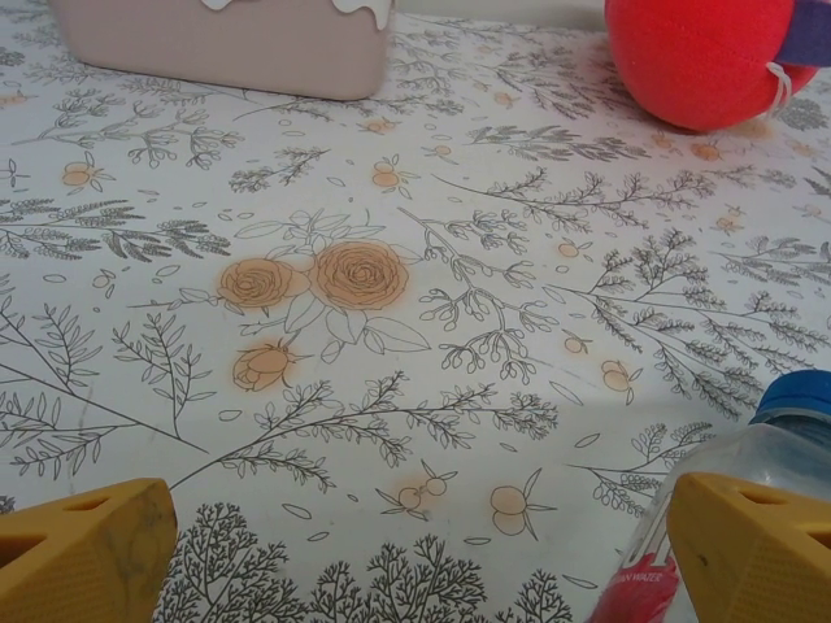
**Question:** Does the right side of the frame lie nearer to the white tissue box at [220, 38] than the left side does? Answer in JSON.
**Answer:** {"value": "no"}

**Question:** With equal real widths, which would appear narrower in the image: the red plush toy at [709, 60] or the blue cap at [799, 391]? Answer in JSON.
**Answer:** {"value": "the red plush toy"}

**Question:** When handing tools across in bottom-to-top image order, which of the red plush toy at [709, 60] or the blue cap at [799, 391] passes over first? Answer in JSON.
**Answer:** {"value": "the blue cap"}

